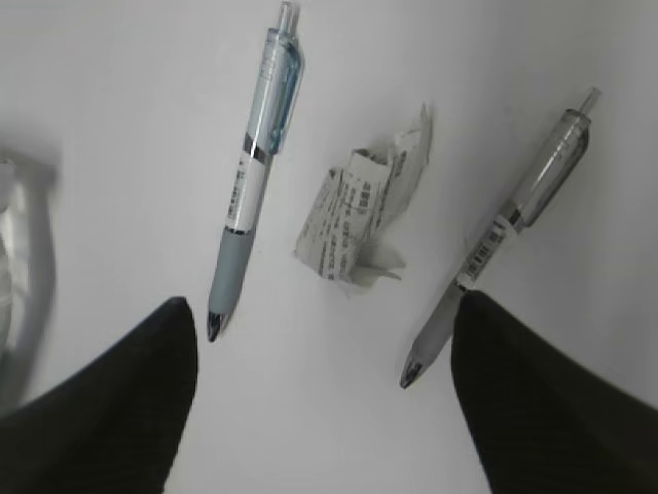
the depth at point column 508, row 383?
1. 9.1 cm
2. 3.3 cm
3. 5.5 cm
1.

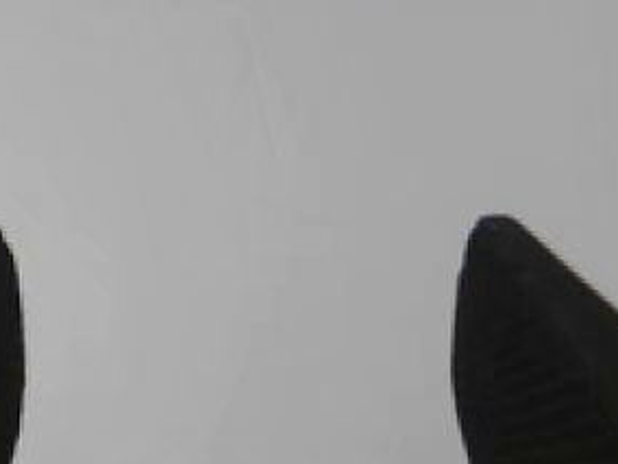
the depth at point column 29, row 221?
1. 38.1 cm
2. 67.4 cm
1.

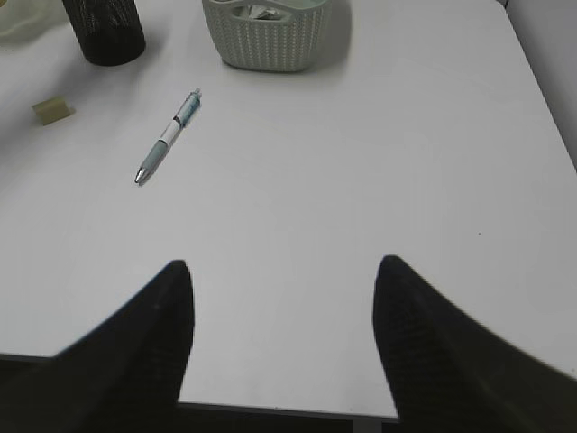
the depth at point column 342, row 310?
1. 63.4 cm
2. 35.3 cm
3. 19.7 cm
2.

